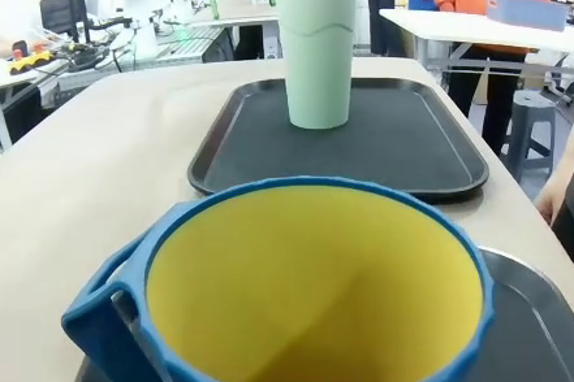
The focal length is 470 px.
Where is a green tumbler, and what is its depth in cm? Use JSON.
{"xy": [315, 9], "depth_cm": 41.7}
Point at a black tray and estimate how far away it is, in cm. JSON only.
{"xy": [402, 142], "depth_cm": 46.4}
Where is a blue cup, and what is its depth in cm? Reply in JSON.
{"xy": [309, 315], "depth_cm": 14.9}
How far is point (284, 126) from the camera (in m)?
0.51
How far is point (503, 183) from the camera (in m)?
0.40
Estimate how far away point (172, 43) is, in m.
1.79
